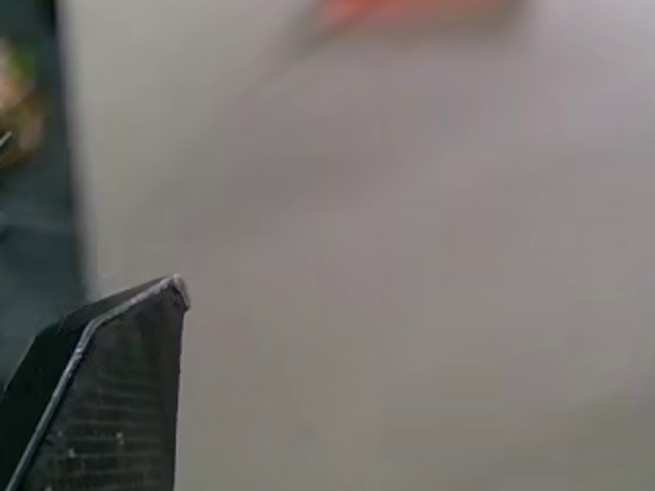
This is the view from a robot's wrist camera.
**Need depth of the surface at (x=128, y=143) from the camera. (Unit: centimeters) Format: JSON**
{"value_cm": 34.6}

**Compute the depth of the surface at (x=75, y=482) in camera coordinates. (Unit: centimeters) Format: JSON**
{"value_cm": 7.0}

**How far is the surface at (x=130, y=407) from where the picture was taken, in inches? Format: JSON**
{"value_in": 3.3}

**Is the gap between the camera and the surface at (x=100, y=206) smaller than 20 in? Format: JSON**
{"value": true}

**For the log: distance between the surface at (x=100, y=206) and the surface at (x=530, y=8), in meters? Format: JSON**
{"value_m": 0.204}

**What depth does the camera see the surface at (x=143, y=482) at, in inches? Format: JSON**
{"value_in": 3.4}

